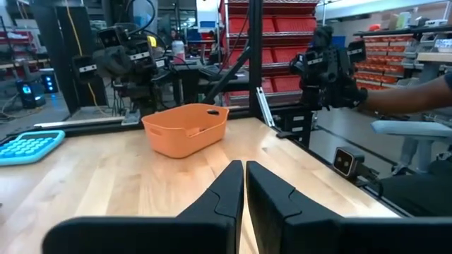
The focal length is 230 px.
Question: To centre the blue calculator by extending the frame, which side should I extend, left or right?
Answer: left

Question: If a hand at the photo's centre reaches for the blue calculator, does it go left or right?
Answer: left

